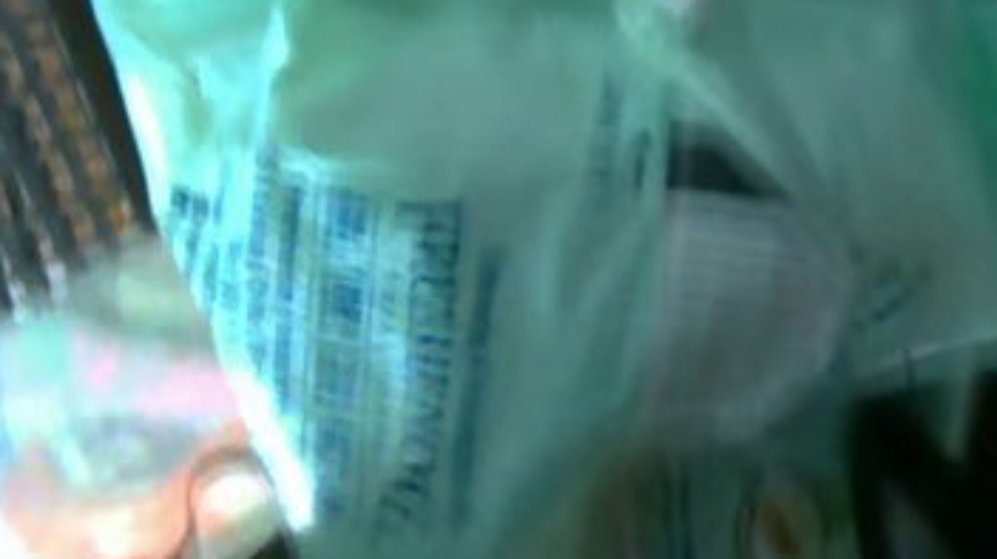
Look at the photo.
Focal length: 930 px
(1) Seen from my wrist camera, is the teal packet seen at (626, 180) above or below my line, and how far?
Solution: 4.2 cm up
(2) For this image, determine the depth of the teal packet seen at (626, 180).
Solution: Roughly 6.6 cm
